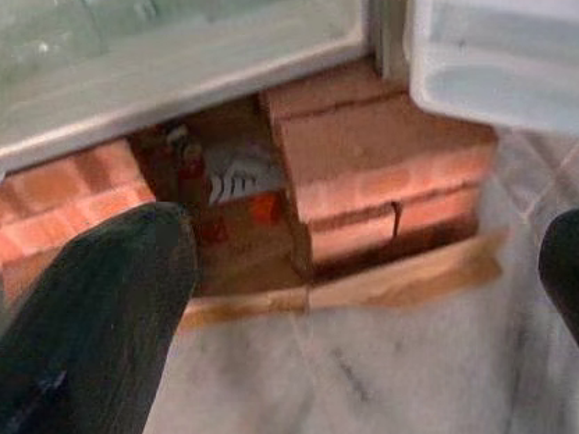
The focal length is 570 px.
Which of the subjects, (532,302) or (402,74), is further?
(532,302)

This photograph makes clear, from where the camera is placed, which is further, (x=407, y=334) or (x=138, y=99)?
(x=407, y=334)

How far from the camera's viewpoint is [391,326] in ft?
2.13

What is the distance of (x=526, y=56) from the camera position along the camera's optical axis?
0.38m

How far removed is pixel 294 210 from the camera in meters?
0.58

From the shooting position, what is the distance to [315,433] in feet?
1.96

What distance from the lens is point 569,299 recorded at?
0.09 m

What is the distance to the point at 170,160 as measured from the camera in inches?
30.99

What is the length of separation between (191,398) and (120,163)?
0.26 m

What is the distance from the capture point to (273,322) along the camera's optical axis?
0.67m

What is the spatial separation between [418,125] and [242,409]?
35.3 centimetres

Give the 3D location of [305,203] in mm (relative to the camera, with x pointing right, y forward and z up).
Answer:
(16, 545, 13)

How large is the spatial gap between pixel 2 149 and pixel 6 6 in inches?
5.18

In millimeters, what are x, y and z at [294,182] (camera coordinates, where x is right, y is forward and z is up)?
(5, 532, 32)

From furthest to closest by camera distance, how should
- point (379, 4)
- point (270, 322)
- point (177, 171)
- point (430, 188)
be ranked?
point (177, 171), point (270, 322), point (430, 188), point (379, 4)

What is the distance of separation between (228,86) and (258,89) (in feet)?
0.10

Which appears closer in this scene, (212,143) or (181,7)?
(181,7)

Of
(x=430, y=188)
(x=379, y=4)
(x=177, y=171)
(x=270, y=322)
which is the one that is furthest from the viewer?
(x=177, y=171)

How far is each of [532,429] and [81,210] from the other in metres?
0.54

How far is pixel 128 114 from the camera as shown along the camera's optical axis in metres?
0.53

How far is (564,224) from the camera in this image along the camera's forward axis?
0.09 metres

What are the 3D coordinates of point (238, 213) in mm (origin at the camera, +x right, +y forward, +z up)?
(-65, 738, 4)
